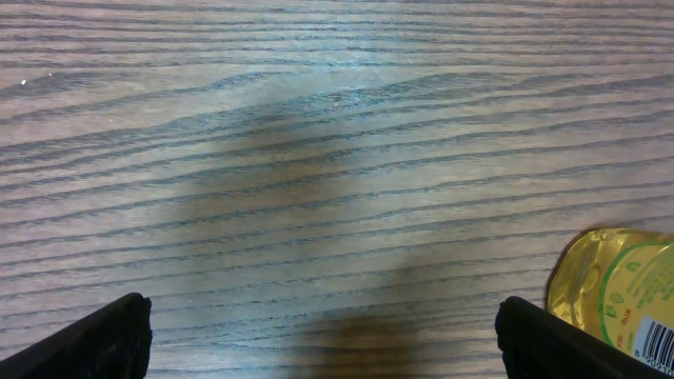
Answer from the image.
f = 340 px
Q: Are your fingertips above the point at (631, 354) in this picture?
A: yes
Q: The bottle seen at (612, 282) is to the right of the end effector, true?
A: yes
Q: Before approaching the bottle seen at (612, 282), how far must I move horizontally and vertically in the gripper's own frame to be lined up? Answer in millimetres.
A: right: 113 mm, down: 21 mm
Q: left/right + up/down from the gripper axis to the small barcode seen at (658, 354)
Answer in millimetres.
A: right: 112 mm, down: 29 mm
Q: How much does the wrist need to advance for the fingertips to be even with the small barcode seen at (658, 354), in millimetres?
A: 12 mm
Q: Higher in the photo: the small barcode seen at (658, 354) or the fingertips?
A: the fingertips
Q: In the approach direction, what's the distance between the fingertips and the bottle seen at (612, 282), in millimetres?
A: 38 mm
